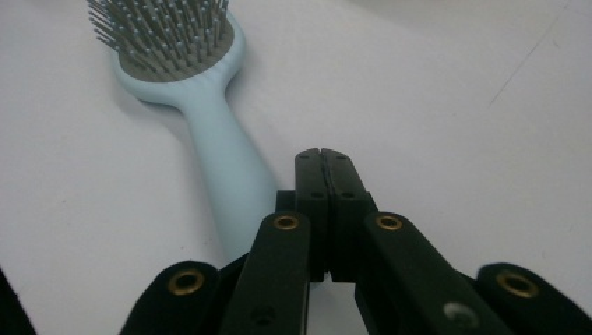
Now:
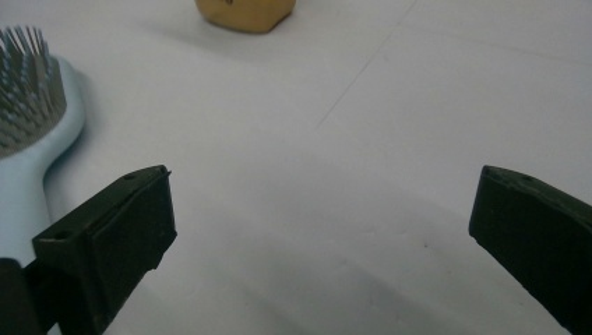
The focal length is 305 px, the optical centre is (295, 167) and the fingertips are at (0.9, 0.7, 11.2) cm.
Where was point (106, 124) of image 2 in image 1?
[261, 63]
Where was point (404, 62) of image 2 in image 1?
[577, 51]
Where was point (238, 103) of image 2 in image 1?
[397, 66]
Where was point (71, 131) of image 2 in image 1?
[241, 62]
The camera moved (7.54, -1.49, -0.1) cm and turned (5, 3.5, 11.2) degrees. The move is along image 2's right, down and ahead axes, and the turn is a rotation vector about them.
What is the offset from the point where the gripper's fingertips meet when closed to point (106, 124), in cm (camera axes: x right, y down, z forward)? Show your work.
Match in image 1: (261, 63)
Lens distortion: small
Without the rotation = (261, 63) rotated by (-5, -3.5, -11.2) degrees = (226, 101)
Parallax in x = 226 − 106 = 120 px
Pixels from centre = 226 − 295 = -69 px
Depth = (focal length × move right − pixels from centre × move ahead) ÷ parallax = (305 × 7.54 − (-69) × (-0.1)) ÷ 120 = (2299.7 − 6.9) ÷ 120 = 2292.8 ÷ 120 = 19.1 cm
Right of the camera = (x − centre x) × depth ÷ focal length = (106 − 295) × 19.1 ÷ 305 = -11.8 cm
Down from the camera = (y − centre y) × depth ÷ focal length = (124 − 167) × 19.1 ÷ 305 = -2.7 cm
From the fingertips = (right, down, depth) − fingertips = (-11.8, -2.7, 19.1) − (0.9, 0.7, 11.2) = (-12.7, -3.4, 7.9) cm
Between the fingers? no
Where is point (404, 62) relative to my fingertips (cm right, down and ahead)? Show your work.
Match in image 1: (577, 51)
Lens distortion: small
Without the rotation = (577, 51) rotated by (-5, -3.5, -11.2) degrees = (513, 39)
Parallax in x = 513 − 404 = 109 px
Pixels from centre = 513 − 295 = 218 px
Depth = (focal length × move right − pixels from centre × move ahead) ÷ parallax = (305 × 7.54 − 218 × (-0.1)) ÷ 109 = (2299.7 − (-21.8)) ÷ 109 = 2321.5 ÷ 109 = 21.3 cm
Right of the camera = (x − centre x) × depth ÷ focal length = (404 − 295) × 21.3 ÷ 305 = 7.6 cm
Down from the camera = (y − centre y) × depth ÷ focal length = (62 − 167) × 21.3 ÷ 305 = -7.3 cm
From the fingertips = (right, down, depth) − fingertips = (7.6, -7.3, 21.3) − (0.9, 0.7, 11.2) = (6.7, -8.0, 10.1) cm
Between the fingers? no
